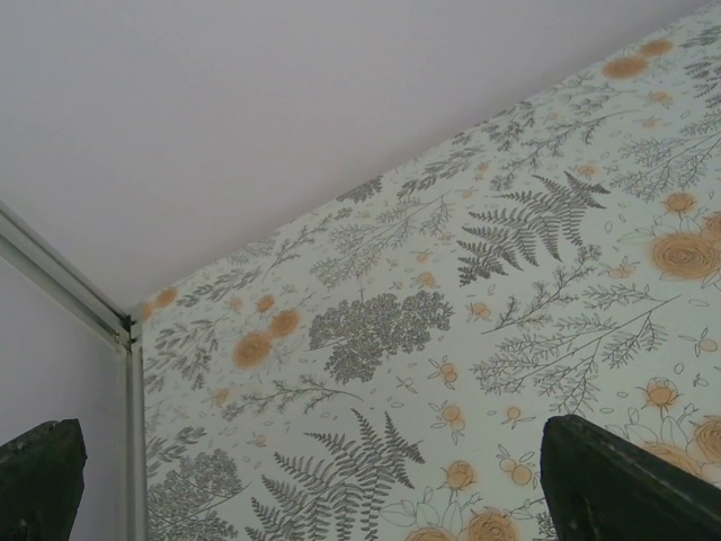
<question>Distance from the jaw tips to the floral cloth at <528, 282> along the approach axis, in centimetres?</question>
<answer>29.0 cm</answer>
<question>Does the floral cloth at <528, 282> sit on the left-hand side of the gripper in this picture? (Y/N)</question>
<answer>N</answer>
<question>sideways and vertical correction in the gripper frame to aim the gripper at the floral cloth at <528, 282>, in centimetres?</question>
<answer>right 18.3 cm / down 10.7 cm</answer>
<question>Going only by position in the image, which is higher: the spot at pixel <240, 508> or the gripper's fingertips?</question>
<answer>the gripper's fingertips</answer>
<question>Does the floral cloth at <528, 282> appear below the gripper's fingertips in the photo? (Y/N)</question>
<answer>N</answer>
